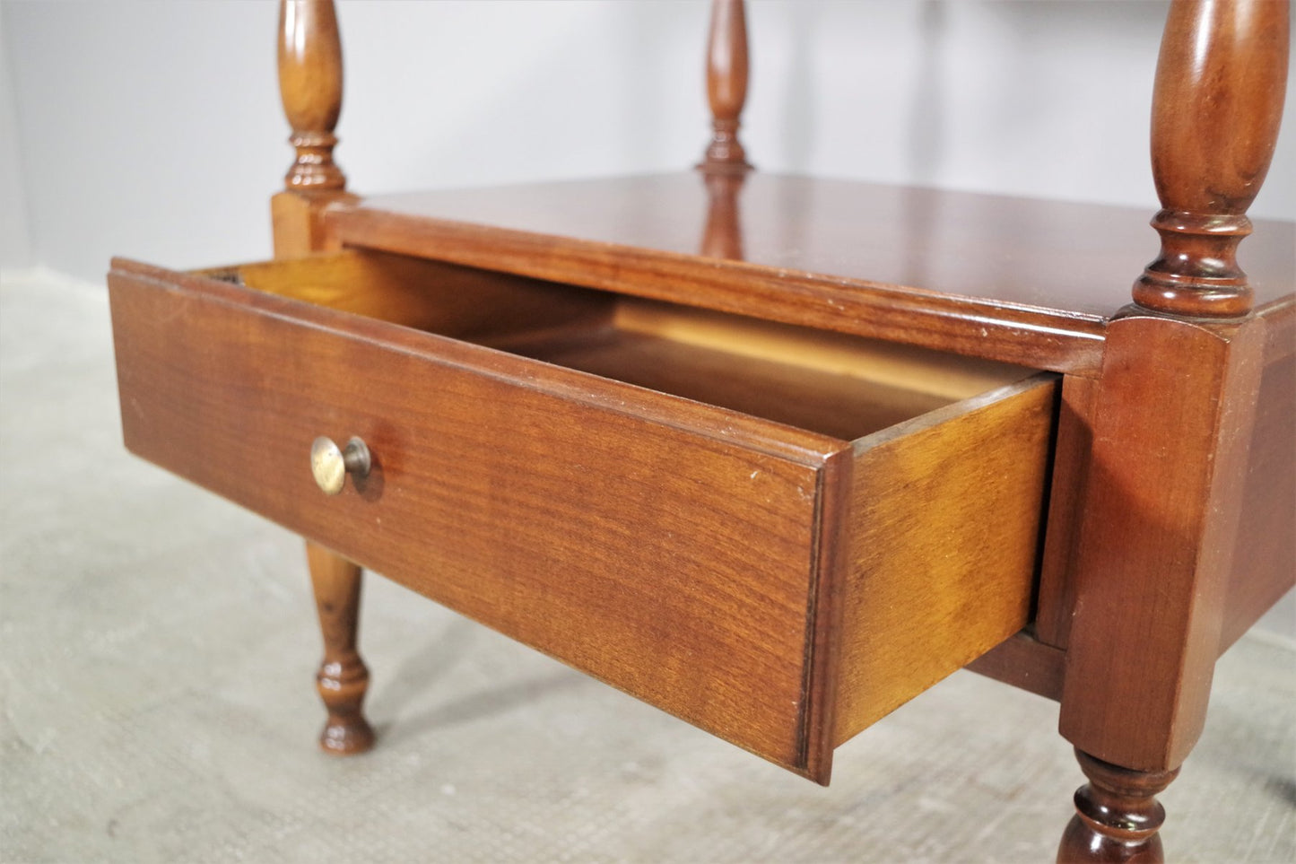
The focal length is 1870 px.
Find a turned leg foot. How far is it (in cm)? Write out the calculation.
Position in the image: (340, 651)
Edge pixels: (326, 550), (347, 755)
Apparent size = sqrt((347 - 326)^2 + (755 - 550)^2) = 206 px
Actual size ≈ 13.0 cm
Depth = focal length * actual size / apparent size = 1870 * 13.0 / 206 = 118.0 cm
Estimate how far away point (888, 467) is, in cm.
63.7
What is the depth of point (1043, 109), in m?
1.33
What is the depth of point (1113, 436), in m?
0.71
